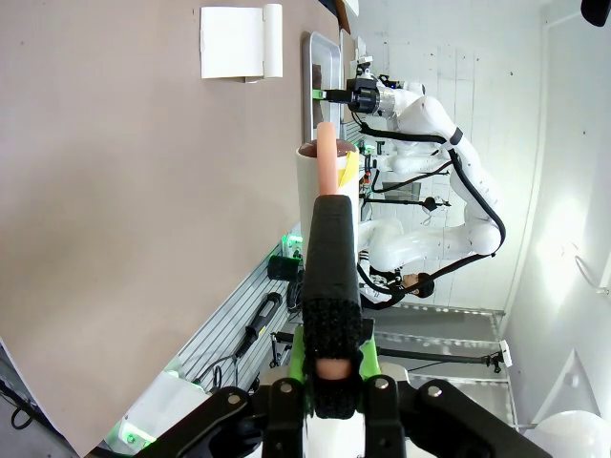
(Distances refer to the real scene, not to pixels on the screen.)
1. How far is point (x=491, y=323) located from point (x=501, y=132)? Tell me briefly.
Going straight from point (x=491, y=323) to point (x=501, y=132) covers 2.37 m.
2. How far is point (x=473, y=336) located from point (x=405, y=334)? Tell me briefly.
Going straight from point (x=473, y=336) to point (x=405, y=334) covers 0.86 m.
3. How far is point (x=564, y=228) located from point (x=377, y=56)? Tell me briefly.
Going straight from point (x=564, y=228) to point (x=377, y=56) covers 2.60 m.
